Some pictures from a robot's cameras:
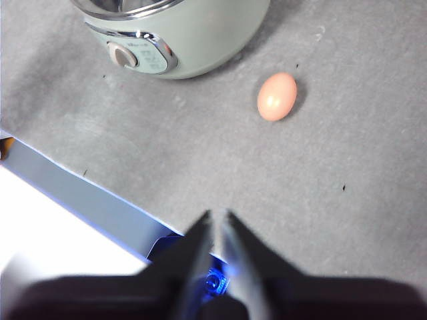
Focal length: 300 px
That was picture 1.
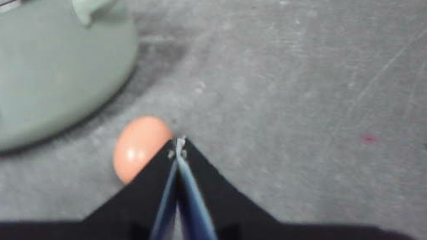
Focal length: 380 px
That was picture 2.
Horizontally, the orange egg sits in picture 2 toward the left.
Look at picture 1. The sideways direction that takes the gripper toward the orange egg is right.
